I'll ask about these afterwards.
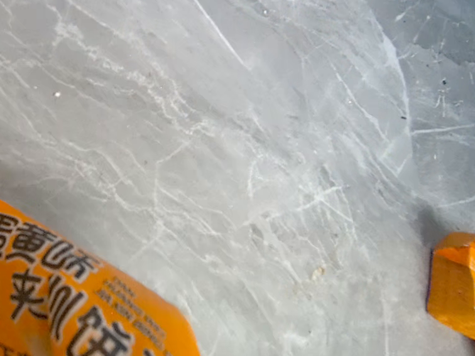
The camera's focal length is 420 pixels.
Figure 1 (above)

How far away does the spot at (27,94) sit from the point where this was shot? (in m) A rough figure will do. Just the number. 0.13
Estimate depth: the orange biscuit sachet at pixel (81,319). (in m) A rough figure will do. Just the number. 0.08
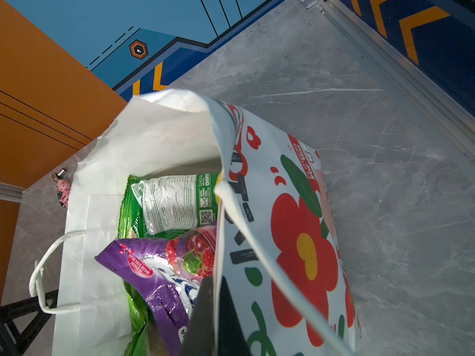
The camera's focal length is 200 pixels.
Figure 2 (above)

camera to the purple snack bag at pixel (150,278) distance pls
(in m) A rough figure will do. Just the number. 0.17
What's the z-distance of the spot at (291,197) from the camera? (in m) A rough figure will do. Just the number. 0.17
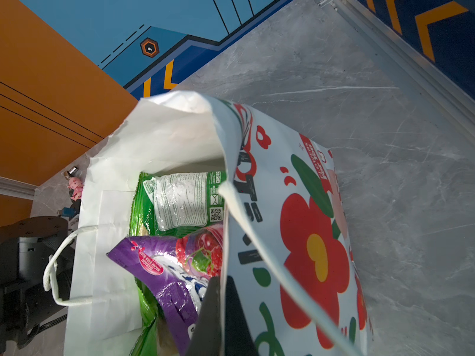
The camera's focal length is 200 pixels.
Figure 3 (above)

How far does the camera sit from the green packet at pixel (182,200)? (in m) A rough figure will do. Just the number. 0.20
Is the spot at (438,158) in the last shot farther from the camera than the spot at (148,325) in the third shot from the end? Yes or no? yes
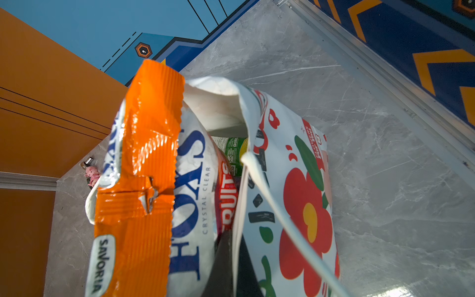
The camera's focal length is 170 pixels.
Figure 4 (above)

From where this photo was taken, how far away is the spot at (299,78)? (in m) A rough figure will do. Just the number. 0.37
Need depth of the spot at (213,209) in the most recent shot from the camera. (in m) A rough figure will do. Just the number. 0.09
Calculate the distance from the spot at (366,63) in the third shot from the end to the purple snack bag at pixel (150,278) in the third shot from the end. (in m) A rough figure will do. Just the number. 0.47
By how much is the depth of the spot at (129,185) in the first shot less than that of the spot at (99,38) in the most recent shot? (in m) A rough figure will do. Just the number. 0.30
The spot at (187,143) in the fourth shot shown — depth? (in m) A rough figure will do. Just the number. 0.09
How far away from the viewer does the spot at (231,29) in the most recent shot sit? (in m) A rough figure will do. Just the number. 0.52
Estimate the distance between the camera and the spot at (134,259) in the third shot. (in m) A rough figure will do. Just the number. 0.18
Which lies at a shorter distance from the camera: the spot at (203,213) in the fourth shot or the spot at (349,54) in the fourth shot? spot at (203,213) in the fourth shot
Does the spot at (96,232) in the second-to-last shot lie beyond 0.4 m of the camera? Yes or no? no
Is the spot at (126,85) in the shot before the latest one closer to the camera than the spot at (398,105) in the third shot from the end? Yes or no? no
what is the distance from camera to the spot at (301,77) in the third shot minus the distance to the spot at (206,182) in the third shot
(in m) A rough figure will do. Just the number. 0.22
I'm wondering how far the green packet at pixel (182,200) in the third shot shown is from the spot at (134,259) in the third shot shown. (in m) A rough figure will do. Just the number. 0.07
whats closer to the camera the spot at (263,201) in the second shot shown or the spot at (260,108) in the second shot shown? spot at (263,201) in the second shot shown
